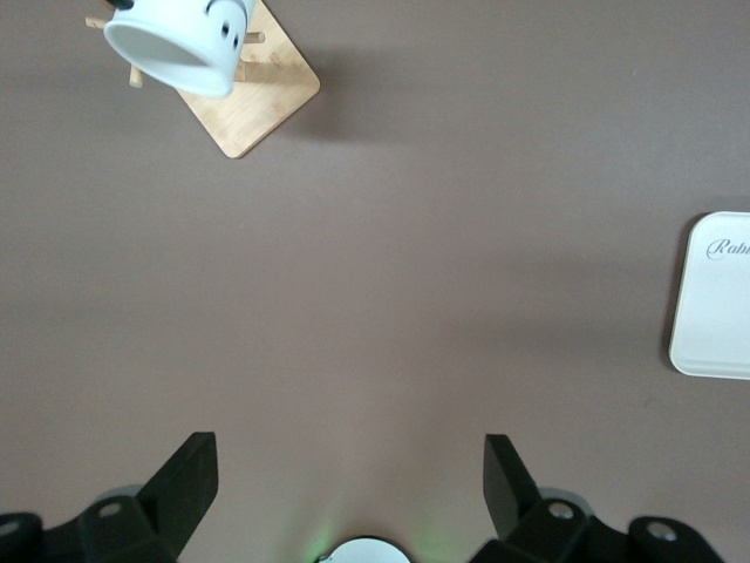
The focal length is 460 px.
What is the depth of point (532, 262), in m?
0.614
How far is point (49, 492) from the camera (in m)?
0.758
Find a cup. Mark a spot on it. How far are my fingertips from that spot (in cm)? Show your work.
Where the fingertips would meet: at (350, 458), depth: about 16.4 cm
Cup: at (185, 43), depth: about 32.0 cm
Ahead = object depth - fingertip depth = 32.0 - 16.4 = 15.6 cm
Right of the fingertips: about -12.7 cm
Down from the fingertips: about -23.4 cm
Straight-line distance = sqrt(ahead^2 + right^2 + down^2) = sqrt(15.6^2 + (-12.7)^2 + (-23.4)^2) = 30.9 cm
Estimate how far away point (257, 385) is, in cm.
68.5
